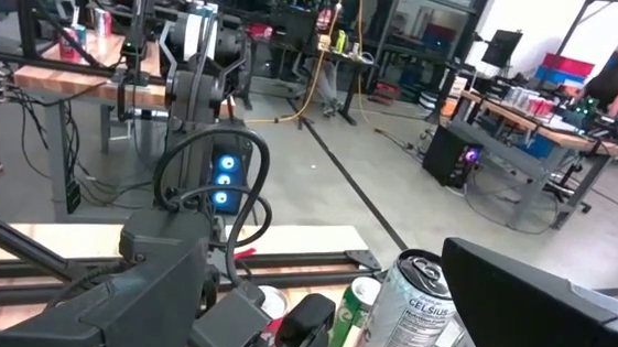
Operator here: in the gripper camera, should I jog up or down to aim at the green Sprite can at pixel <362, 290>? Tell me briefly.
Down, in the camera frame.
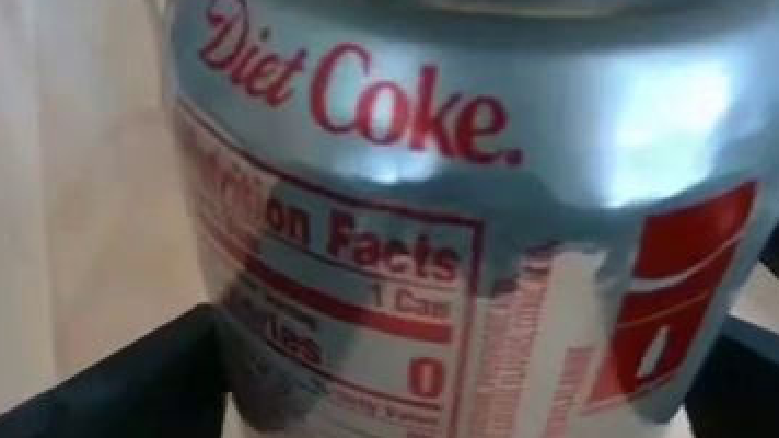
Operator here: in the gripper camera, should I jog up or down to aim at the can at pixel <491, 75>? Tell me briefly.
Up, in the camera frame.
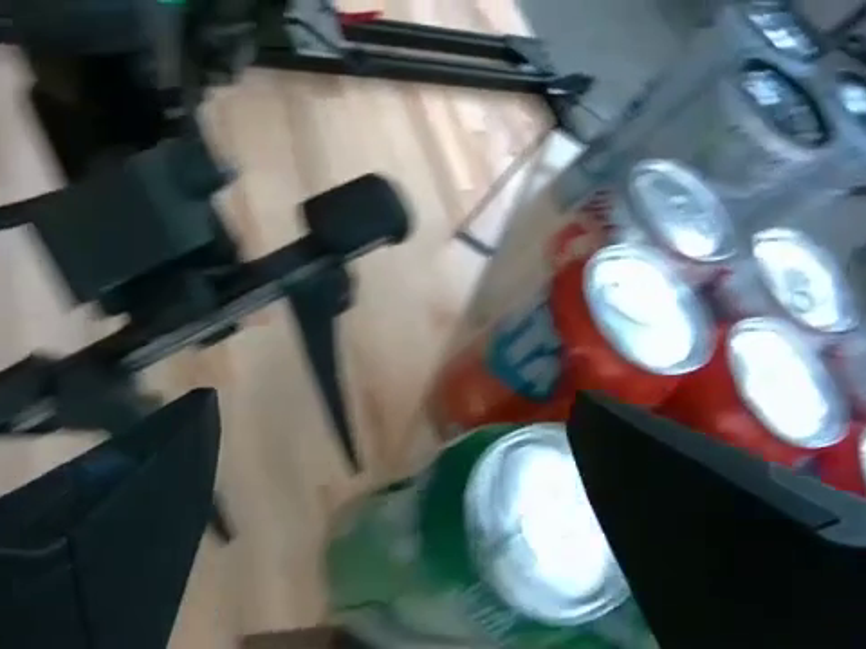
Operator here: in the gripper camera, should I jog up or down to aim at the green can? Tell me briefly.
Down, in the camera frame.
